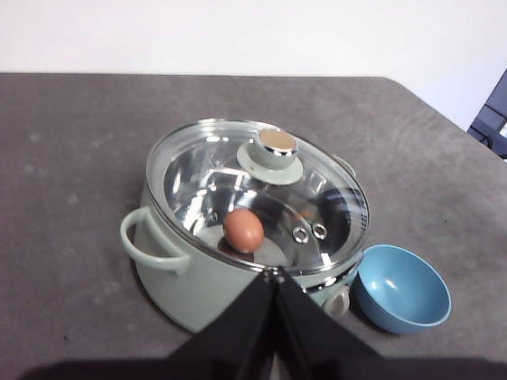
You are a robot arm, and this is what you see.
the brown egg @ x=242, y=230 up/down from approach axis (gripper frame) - Down 129 mm
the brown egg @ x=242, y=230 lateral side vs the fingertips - Left
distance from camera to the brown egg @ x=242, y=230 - 471 mm
